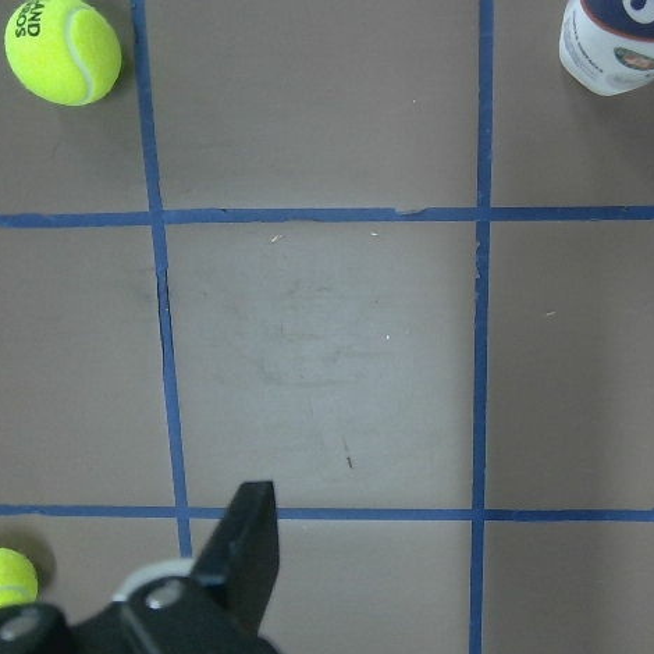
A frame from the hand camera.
Q: Sideways, where's the tennis ball at 61,48 compared to the fingertips, in millimetres?
A: left by 241mm
Q: Along the approach direction, how far must the gripper still advance to reach the tennis ball at 61,48, in millimetres?
A: 273mm
